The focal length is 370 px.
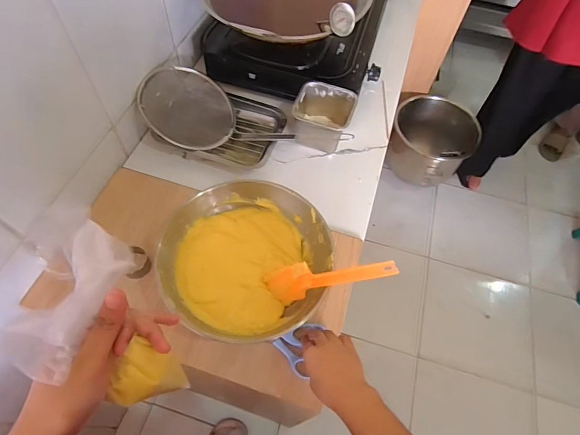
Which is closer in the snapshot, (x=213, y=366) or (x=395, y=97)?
(x=213, y=366)

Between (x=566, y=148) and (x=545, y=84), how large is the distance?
714mm

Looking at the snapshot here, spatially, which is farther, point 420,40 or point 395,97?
point 420,40

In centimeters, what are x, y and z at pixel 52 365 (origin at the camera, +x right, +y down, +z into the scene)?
(-16.1, 10.0, 24.8)

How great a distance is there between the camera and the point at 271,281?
0.58 metres

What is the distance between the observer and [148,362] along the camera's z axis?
0.30m

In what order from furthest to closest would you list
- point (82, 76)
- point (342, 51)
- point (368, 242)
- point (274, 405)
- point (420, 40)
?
point (368, 242)
point (420, 40)
point (274, 405)
point (342, 51)
point (82, 76)

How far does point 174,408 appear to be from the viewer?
1.17 meters

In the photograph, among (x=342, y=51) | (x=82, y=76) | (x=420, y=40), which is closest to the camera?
(x=82, y=76)

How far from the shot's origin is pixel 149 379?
0.992ft

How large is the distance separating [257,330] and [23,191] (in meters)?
0.40

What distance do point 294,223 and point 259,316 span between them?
170 millimetres

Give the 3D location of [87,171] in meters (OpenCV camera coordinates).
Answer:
(-0.360, -0.082, 0.649)

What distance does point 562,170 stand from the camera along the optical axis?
169.1cm

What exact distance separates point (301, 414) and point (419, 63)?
4.220ft

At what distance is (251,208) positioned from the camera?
64.5 centimetres

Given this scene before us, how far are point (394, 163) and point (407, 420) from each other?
94.6 cm

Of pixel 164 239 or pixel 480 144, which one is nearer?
pixel 164 239

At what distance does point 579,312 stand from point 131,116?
159.8 centimetres

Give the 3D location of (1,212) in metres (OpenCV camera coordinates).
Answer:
(-0.398, -0.007, 0.504)

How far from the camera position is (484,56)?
1983 millimetres

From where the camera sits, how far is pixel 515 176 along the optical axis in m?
1.70

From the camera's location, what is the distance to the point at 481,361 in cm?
121.1
